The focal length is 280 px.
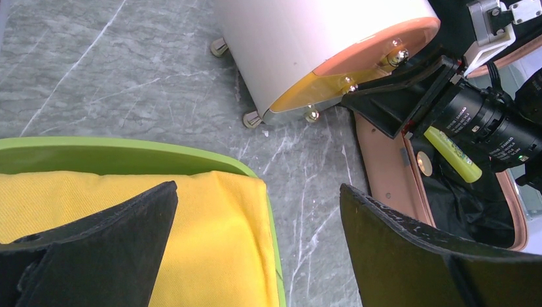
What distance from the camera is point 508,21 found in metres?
0.26

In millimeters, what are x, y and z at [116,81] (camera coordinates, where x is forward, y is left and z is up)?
(346, 192, 89)

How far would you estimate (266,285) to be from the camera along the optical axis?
28.6 cm

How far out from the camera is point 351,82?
34.6 cm

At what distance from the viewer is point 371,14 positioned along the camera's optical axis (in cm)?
26.5

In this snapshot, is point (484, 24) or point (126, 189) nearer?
point (126, 189)

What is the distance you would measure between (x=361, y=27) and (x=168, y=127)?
0.25 meters

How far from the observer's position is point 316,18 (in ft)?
0.91

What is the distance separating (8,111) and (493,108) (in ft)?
1.62

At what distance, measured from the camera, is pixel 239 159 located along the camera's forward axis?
409mm

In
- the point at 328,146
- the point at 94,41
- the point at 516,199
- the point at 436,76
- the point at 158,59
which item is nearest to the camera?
the point at 436,76

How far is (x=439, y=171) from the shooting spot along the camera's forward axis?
70.3 cm

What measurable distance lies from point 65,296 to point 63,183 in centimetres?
17.7

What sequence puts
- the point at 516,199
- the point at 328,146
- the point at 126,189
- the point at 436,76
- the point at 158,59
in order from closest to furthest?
the point at 126,189
the point at 436,76
the point at 158,59
the point at 328,146
the point at 516,199

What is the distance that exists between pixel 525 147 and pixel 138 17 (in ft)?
1.63

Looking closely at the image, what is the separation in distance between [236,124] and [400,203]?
0.30 metres

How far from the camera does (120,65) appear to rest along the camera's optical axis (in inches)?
14.00

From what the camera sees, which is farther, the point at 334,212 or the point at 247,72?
the point at 334,212

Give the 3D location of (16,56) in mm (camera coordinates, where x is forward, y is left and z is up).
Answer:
(296, 271, 103)

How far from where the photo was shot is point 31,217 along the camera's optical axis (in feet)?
0.62

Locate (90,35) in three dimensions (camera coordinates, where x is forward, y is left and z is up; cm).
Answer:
(34.7, 22.5, 14.8)

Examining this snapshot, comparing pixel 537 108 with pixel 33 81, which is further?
pixel 33 81

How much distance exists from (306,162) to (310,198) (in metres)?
0.06
